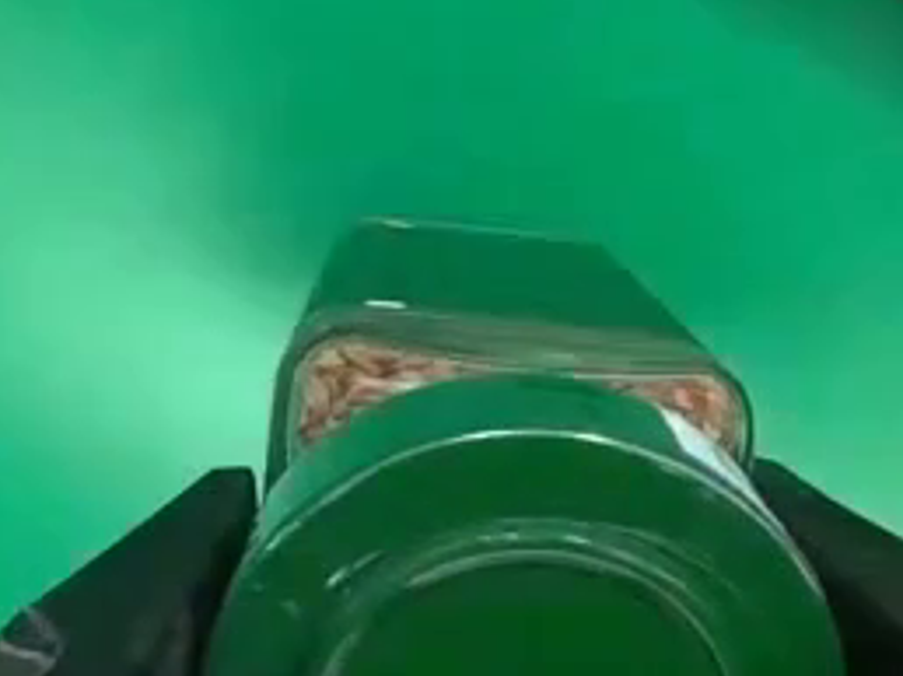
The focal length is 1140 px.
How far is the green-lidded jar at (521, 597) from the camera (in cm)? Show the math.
Actual size ~ 3.9 cm
Edge pixels: (225, 597), (824, 597)
Size in the image = 824 - 225 = 599 px
Depth = focal length * actual size / size in the image = 1140 * 3.9 / 599 = 7.4 cm
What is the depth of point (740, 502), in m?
0.074
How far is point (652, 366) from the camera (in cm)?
10.0
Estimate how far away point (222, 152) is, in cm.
22.2
